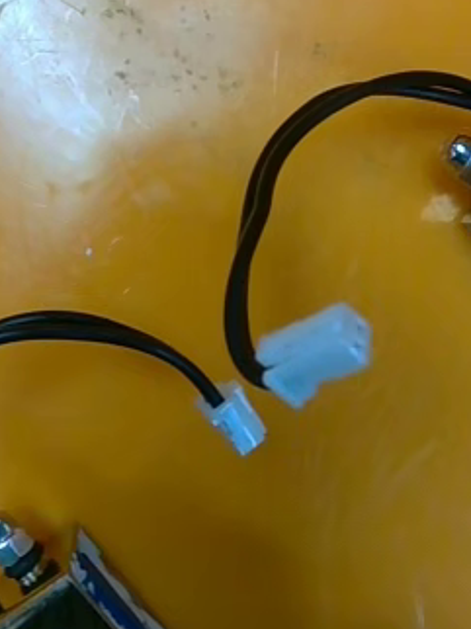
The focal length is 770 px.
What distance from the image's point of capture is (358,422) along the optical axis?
0.368 feet

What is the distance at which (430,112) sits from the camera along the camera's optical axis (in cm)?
10.7

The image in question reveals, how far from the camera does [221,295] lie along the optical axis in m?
0.11

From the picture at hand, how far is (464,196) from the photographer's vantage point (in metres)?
0.11

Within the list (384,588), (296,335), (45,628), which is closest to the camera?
(296,335)

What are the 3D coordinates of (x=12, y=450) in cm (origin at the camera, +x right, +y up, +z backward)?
(-3.2, -1.9, -10.7)

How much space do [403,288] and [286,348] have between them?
5.1cm

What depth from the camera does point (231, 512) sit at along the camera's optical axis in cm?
11.2

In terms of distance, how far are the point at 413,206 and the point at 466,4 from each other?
28mm

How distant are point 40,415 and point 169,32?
0.181 feet

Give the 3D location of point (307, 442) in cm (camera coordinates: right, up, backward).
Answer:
(1.0, -1.9, -11.2)

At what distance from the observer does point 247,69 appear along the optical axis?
10.4cm

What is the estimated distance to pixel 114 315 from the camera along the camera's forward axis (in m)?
0.11

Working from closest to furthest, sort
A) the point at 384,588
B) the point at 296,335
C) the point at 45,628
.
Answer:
the point at 296,335 < the point at 45,628 < the point at 384,588

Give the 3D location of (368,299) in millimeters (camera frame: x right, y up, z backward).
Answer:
(19, 2, -110)

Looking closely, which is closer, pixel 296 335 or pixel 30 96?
pixel 296 335

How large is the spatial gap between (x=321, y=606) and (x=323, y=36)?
8.2 centimetres

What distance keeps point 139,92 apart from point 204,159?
12 millimetres

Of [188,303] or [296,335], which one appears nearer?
[296,335]

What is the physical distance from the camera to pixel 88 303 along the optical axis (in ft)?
0.35

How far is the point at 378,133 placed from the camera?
0.11m

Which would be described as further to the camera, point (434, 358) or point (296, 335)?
point (434, 358)

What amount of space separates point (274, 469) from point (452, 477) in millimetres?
26
